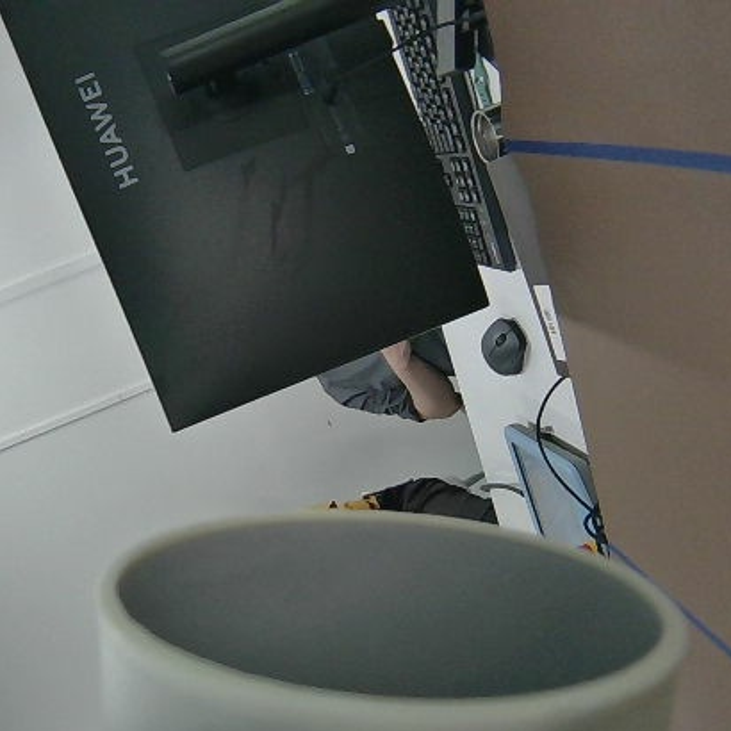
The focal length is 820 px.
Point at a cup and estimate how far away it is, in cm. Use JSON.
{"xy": [377, 681], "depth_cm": 15.2}
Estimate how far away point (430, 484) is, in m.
2.136
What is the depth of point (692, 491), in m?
0.609
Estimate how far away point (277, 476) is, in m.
2.859
